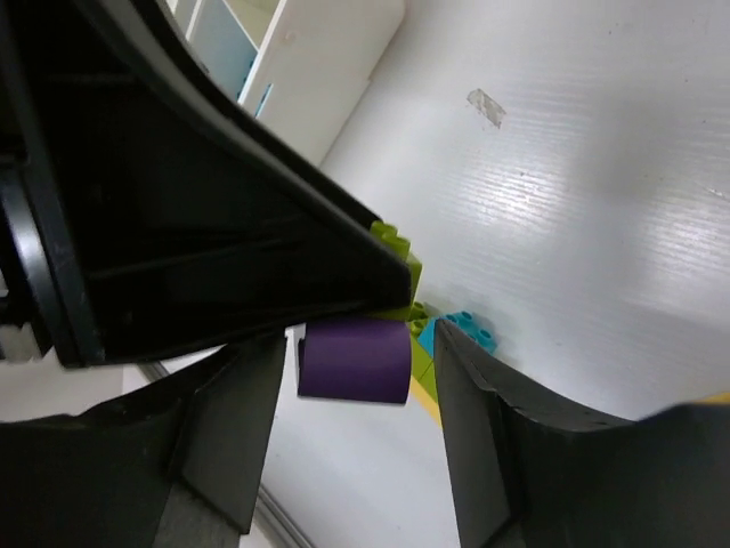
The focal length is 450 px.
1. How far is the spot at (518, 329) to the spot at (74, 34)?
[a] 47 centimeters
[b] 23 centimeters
b
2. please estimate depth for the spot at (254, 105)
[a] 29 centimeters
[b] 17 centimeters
a
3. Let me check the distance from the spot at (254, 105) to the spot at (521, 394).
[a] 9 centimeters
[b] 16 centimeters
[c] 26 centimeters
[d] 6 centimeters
c
